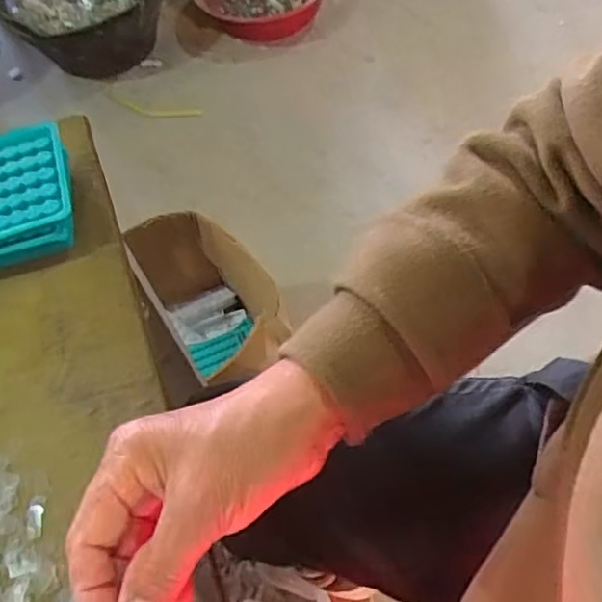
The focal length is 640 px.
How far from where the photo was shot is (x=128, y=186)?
1.39 meters

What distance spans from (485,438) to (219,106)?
4.306 ft

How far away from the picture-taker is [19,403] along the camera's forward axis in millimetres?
385

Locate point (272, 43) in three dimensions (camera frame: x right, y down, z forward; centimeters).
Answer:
(-7.1, -64.1, 162.0)

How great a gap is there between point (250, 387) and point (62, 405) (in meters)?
0.15

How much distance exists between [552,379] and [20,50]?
163.8 cm

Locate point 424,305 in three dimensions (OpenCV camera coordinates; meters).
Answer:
(0.058, 0.002, 0.302)

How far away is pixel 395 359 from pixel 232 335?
75.8 cm

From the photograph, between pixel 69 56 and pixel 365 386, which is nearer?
pixel 365 386

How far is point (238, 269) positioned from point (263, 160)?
0.54 m

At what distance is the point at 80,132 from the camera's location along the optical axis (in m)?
0.51

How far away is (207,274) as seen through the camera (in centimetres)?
112.7

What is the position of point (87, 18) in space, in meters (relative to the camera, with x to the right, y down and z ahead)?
(-0.490, -0.648, 1.515)

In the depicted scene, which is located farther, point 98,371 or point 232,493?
point 98,371

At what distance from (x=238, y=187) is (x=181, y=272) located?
0.37 m

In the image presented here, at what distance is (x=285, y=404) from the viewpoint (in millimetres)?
276

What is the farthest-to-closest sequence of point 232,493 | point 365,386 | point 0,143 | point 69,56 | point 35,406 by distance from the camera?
point 69,56, point 0,143, point 35,406, point 365,386, point 232,493

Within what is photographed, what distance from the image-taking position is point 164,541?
0.843 feet

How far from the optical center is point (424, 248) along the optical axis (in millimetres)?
306

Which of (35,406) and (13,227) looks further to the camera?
(13,227)

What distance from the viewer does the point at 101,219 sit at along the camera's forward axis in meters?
0.46

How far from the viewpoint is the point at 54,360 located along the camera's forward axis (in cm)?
40.2

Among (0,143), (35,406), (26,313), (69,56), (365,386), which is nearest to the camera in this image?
(365,386)
